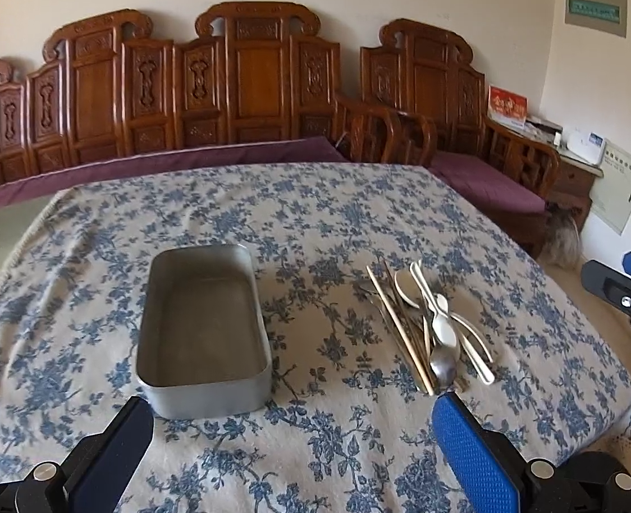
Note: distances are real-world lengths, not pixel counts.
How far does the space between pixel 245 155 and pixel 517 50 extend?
1.707 meters

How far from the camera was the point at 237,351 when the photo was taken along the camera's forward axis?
353 mm

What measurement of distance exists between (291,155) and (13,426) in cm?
119.3

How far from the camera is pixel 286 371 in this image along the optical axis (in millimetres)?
339

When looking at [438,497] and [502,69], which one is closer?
[438,497]

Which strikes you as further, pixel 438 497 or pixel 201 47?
pixel 201 47

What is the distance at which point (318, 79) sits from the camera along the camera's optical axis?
137.1 cm

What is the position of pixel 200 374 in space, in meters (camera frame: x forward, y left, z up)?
(0.322, 0.116, -0.118)

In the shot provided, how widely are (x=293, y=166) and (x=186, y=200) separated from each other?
0.981 ft

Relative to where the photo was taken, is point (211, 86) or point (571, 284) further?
point (571, 284)

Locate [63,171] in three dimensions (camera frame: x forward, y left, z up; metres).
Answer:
(1.141, 1.043, 0.399)

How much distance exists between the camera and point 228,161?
1.177 m

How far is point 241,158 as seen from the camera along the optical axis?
1206 millimetres

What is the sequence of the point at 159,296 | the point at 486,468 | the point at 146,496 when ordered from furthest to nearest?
the point at 159,296
the point at 146,496
the point at 486,468

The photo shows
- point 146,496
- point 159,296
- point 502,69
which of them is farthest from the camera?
point 502,69

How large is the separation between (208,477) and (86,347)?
218 mm

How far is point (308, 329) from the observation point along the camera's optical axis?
0.392 metres

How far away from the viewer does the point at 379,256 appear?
1.747 feet

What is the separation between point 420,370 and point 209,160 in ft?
3.510

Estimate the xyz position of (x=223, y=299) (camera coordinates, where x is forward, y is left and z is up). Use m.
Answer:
(0.416, 0.114, -0.053)

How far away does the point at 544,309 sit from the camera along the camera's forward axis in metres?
0.466

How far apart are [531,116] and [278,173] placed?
5.650ft

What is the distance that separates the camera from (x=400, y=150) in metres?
1.162
